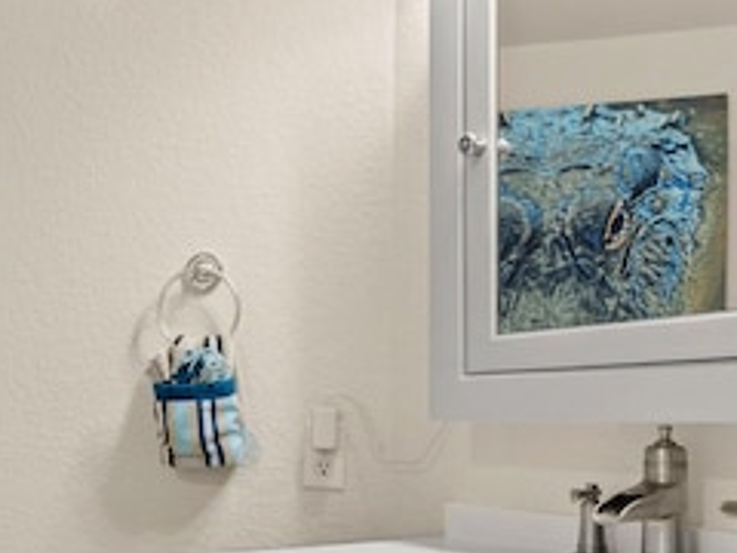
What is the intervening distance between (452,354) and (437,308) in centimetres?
7

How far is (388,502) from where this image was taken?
60.5 inches

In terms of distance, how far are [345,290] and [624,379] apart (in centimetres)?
51

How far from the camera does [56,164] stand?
1.69 metres

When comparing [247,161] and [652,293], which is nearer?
[652,293]

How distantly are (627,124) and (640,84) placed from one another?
48 mm

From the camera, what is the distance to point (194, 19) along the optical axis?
1699 mm

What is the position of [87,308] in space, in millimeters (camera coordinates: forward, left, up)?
(1644, 506, -54)

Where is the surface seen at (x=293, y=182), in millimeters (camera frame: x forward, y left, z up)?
(1635, 135, 153)

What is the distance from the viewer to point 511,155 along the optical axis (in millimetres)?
1406

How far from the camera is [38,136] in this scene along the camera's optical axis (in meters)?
1.70

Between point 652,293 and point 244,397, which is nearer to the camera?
point 652,293

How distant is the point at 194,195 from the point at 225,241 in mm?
100

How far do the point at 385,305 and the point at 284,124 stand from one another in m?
0.35

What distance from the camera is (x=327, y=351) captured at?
5.21 feet

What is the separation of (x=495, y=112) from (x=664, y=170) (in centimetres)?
25

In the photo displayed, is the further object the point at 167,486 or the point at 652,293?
the point at 167,486

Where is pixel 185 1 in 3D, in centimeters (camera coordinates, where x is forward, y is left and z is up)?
(171, 33, 48)

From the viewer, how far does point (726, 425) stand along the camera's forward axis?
1205 millimetres

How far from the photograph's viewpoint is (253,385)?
159 centimetres

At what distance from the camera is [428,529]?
1515mm
